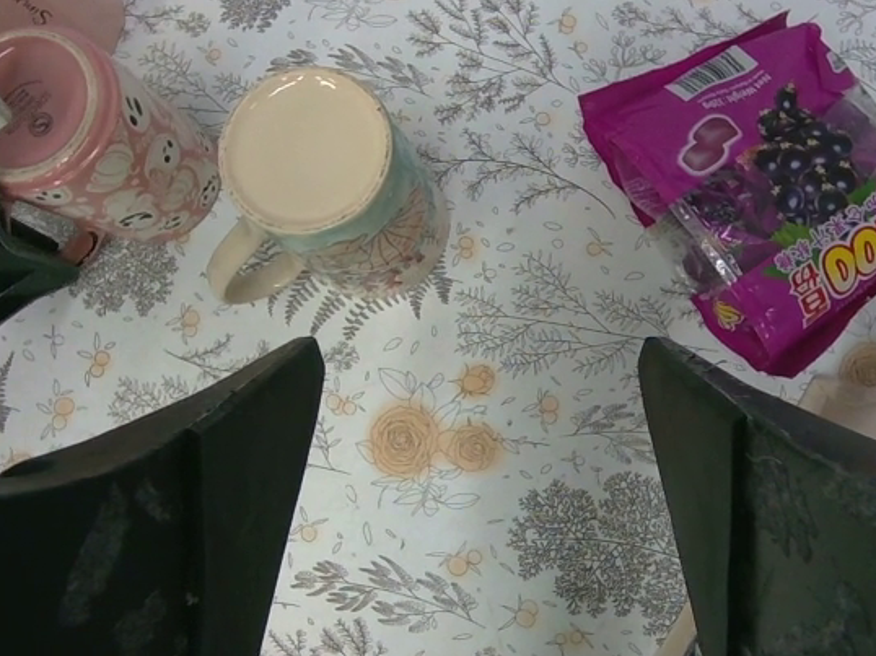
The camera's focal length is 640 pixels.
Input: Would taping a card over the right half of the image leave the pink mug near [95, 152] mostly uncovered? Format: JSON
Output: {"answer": "yes"}
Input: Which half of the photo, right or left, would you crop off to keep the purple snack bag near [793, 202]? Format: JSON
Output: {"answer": "left"}
